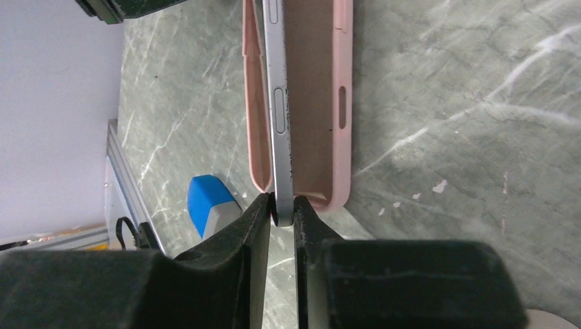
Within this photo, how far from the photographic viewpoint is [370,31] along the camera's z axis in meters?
0.131

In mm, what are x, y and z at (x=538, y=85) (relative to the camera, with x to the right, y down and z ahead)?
(76, -24, 92)

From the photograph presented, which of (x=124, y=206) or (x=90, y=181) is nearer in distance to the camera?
(x=124, y=206)

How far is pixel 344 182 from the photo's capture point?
0.474 ft

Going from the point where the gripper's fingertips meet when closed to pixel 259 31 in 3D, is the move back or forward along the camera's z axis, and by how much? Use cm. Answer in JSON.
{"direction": "forward", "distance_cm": 2.1}

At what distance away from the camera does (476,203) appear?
11.0cm

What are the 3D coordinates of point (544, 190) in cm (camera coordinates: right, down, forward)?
(8.0, 0.9, 9.5)

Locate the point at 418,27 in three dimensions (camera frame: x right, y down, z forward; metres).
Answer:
(0.048, -0.053, 0.116)

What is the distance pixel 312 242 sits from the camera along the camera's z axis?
0.277 feet

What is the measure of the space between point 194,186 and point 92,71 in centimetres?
31.5

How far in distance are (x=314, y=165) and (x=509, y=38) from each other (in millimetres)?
92

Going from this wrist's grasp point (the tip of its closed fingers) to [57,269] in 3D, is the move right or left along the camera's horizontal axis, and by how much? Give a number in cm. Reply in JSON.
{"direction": "left", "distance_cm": 2.1}

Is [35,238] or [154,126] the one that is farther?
[35,238]

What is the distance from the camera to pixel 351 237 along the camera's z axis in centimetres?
15.6

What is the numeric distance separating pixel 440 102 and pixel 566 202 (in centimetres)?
5.1

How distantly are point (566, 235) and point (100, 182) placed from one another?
26.78 inches

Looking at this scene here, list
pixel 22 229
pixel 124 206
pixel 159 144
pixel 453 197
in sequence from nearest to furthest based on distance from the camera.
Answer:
pixel 453 197
pixel 159 144
pixel 124 206
pixel 22 229

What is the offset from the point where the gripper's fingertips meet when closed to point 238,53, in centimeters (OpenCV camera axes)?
(-3.4, -9.5, 5.6)

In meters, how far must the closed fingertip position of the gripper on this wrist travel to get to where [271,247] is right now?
0.073

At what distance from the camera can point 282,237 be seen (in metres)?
0.199

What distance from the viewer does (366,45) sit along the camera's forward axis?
134mm

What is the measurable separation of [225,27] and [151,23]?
0.498ft

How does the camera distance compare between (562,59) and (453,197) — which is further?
(453,197)

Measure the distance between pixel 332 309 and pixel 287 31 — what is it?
0.141 meters

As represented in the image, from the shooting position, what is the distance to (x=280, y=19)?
10.8cm

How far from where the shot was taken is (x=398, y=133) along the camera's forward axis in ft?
0.422

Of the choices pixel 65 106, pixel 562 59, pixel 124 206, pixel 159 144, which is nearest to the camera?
pixel 562 59
